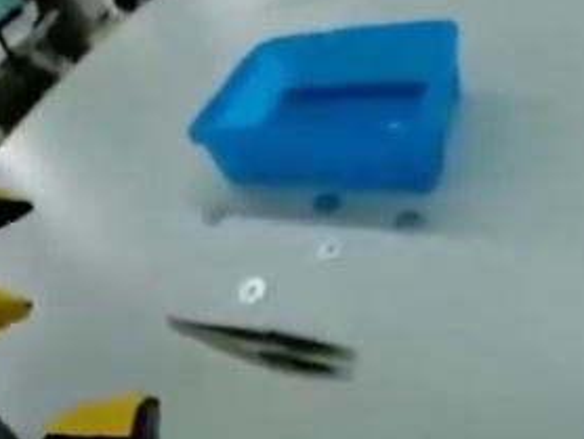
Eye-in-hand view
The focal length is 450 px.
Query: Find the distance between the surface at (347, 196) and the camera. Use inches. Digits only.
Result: 10.9
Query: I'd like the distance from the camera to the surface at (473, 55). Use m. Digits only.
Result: 0.323
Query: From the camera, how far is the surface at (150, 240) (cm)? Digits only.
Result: 32.9
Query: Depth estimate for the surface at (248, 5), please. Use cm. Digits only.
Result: 59.4
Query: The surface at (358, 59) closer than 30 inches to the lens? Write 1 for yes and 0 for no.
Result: 1
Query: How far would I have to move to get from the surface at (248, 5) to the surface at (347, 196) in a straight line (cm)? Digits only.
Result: 44.5
